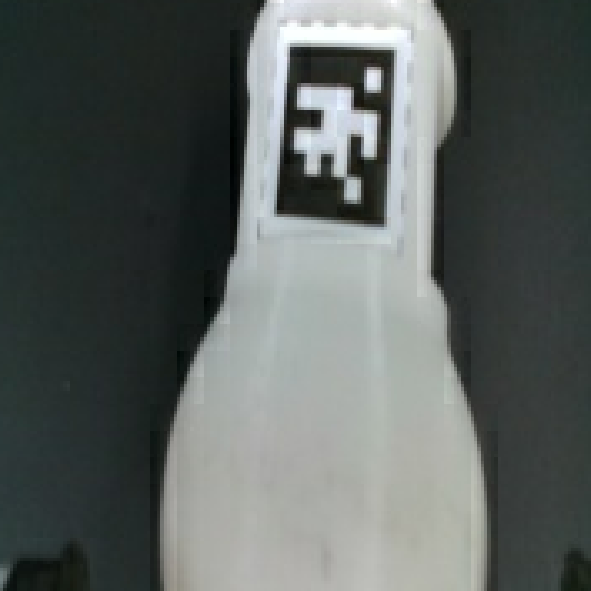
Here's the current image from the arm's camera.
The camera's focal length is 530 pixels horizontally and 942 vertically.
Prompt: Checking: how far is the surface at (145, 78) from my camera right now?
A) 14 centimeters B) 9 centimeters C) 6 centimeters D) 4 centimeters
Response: A)

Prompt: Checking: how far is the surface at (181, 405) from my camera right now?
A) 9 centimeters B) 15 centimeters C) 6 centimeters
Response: A)

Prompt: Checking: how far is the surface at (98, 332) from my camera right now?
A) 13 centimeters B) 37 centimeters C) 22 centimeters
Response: A)

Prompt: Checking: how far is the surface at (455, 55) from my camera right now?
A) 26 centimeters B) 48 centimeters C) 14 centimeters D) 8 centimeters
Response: C)

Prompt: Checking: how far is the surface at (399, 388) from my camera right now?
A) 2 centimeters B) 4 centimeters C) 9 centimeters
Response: C)

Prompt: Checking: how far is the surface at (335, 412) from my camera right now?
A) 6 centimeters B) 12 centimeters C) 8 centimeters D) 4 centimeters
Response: C)

